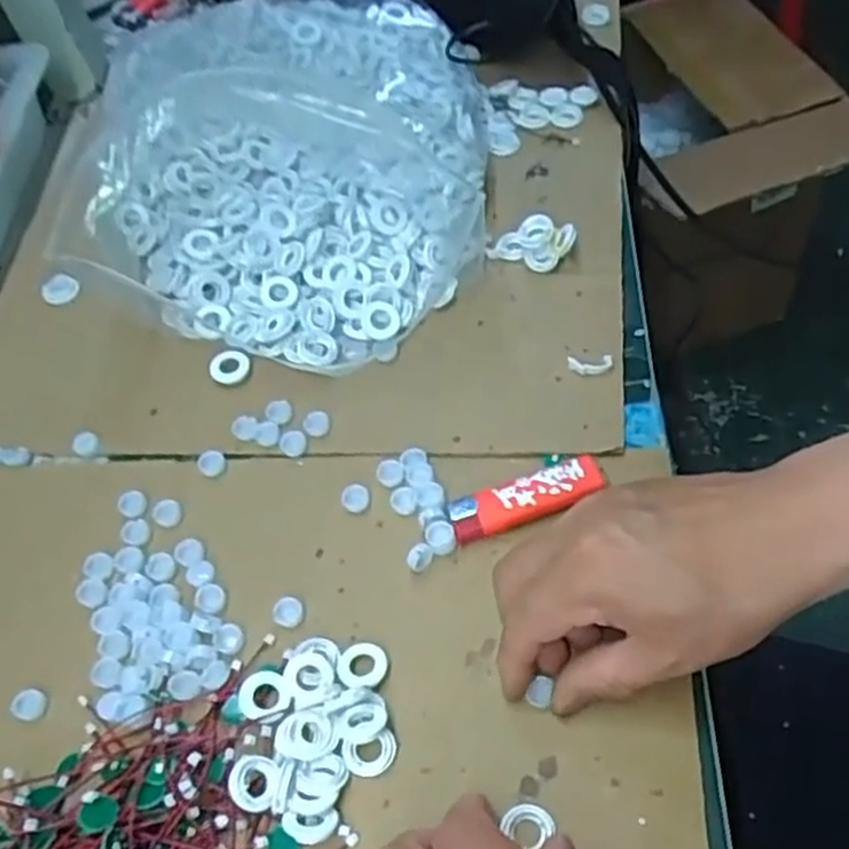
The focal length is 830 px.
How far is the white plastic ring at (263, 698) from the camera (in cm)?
37.7
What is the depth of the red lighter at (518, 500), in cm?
42.6
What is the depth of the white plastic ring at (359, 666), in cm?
38.6
